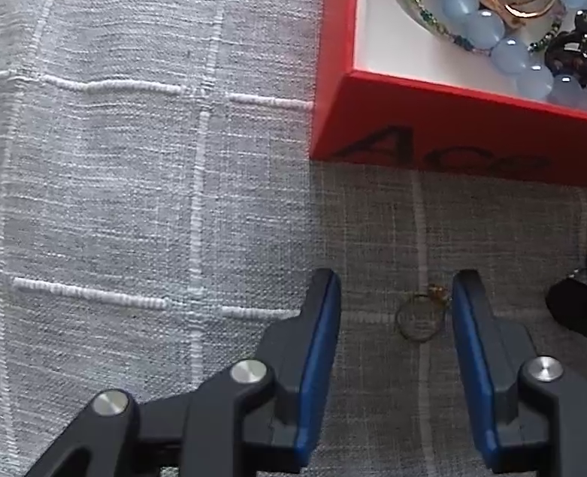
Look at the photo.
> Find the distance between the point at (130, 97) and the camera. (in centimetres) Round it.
That's 15 cm.
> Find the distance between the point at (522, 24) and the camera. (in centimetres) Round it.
That's 12 cm.
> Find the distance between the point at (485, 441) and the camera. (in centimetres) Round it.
That's 7 cm.
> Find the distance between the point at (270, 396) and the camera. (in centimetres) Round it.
That's 8 cm.
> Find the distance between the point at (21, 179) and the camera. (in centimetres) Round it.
That's 14 cm.
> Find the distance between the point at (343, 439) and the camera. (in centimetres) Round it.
That's 14 cm.
